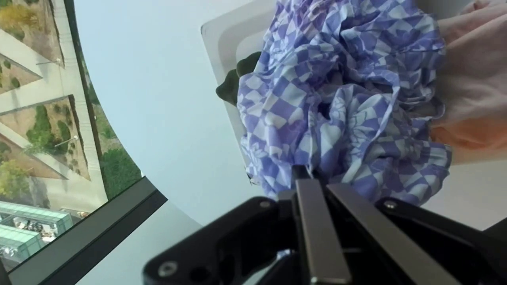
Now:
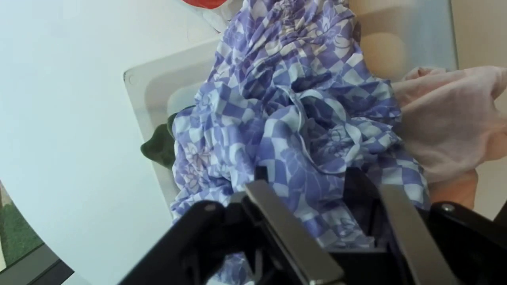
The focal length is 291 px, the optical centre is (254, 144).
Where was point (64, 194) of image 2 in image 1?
[156, 134]
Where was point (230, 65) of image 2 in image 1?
[289, 12]
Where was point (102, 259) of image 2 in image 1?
[186, 187]
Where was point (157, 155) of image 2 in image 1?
[228, 95]
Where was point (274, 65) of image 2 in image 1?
[327, 8]
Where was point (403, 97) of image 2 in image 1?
[453, 33]
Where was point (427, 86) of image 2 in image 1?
[481, 20]
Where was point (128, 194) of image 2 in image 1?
[205, 134]
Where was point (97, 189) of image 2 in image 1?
[181, 129]
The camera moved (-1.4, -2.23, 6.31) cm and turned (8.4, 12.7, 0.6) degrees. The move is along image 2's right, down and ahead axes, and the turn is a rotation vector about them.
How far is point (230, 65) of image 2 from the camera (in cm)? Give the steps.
Match in image 1: (289, 12)
Lens distortion: small
With the camera's turn undone = (289, 12) rotated by (-8.4, -12.7, -0.6) degrees = (223, 61)
Parallax in x = 223 − 230 = -7 px, too small to triangulate
Estimated depth ≈ 29.3 cm
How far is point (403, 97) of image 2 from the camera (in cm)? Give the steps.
Match in image 1: (453, 33)
Lens distortion: small
With the camera's turn undone = (453, 33) rotated by (-8.4, -12.7, -0.6) degrees = (363, 87)
Parallax in x = 363 − 403 = -40 px
Pixels from centre = 363 − 254 = 109 px
Depth = (focal length × move right − pixels from centre × move ahead) ÷ parallax = (291 × (-1.4) − 109 × 6.31) ÷ (-40) = (-407.4 − 687.79) ÷ (-40) = -1095.19 ÷ (-40) = 27.4 cm
